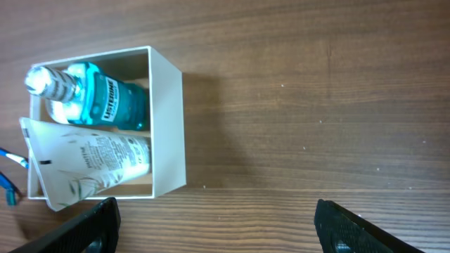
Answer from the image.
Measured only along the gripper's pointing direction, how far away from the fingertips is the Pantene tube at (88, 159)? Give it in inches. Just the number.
4.0
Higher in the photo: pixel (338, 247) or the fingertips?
The fingertips
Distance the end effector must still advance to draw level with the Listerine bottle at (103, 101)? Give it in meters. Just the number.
0.197
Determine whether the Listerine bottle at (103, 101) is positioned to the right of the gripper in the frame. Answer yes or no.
No
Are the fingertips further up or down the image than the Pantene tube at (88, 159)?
Down
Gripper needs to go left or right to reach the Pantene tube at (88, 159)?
left
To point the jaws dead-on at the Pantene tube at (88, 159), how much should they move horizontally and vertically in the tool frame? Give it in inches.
left: 4.8; down: 1.6
